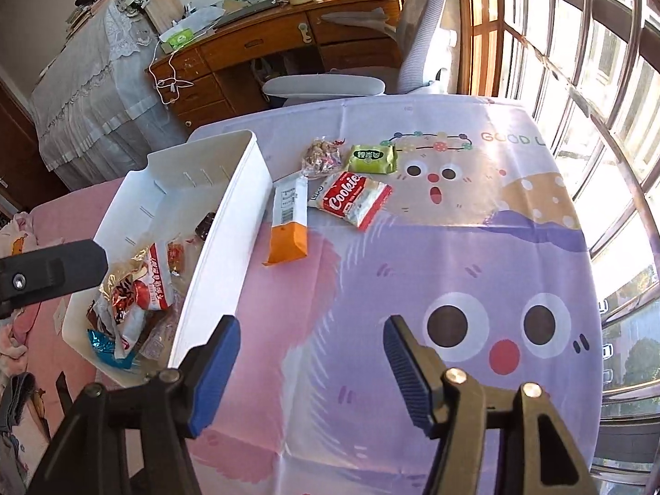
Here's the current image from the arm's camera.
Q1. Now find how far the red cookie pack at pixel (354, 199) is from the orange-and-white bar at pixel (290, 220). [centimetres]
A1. 7.5 cm

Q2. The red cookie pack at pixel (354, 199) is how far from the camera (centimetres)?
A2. 30.8 cm

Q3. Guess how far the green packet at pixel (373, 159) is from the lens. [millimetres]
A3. 329 mm

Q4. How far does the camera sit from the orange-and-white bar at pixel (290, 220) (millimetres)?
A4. 305 mm

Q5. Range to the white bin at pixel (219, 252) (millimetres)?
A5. 260 mm

